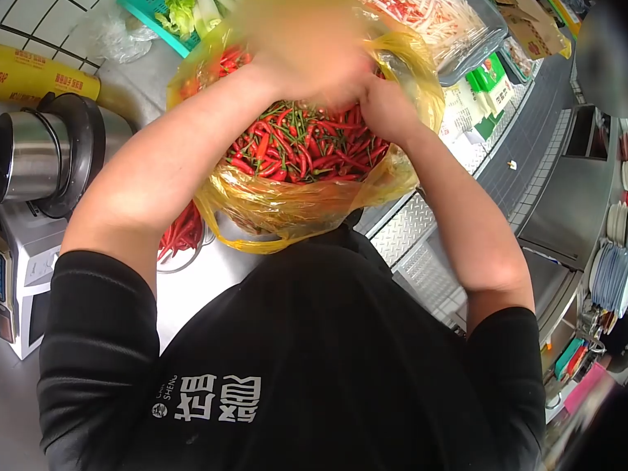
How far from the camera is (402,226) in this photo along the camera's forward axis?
1.313 metres

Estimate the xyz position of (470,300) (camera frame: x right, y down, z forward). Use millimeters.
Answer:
(200, 80, 265)

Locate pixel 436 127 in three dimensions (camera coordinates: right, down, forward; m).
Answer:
(0.191, -0.162, 0.326)

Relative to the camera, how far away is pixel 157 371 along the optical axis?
139 mm

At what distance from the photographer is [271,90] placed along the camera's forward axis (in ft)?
0.805

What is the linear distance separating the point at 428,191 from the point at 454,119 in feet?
2.201

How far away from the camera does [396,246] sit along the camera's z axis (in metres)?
1.333

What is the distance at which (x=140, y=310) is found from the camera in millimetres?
151

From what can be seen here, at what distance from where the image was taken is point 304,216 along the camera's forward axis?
349 millimetres

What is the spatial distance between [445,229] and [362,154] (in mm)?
199

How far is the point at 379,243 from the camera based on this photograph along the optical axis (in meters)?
1.309

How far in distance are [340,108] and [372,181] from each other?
127 millimetres

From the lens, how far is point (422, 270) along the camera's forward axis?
142.7 cm

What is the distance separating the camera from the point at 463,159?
1256mm

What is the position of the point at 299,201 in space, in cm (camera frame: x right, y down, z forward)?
(-1.9, -4.6, 33.6)

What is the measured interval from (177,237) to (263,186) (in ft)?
0.603
